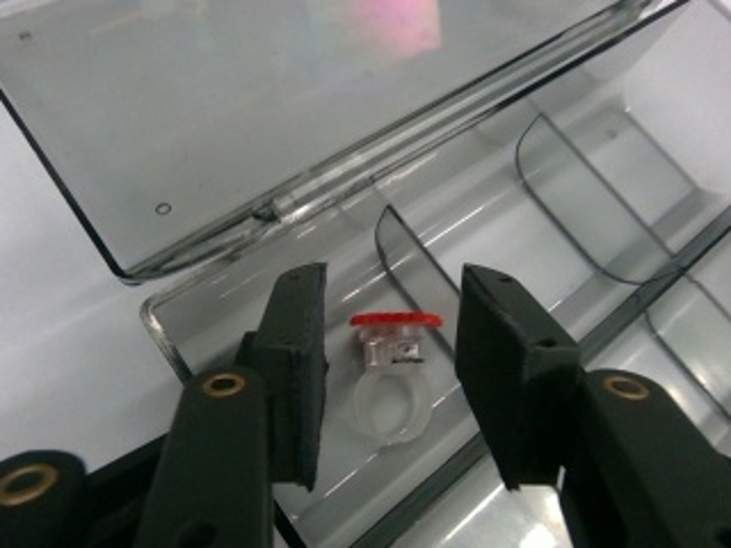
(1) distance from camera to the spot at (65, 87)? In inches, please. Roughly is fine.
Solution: 5
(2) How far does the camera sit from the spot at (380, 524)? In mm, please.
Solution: 120
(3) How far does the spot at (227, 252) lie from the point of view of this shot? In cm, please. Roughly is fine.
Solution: 9
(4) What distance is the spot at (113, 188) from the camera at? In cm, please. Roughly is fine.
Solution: 11
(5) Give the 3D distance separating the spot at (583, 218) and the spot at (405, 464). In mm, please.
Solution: 99
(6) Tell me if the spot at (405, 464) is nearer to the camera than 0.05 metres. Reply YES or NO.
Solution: NO
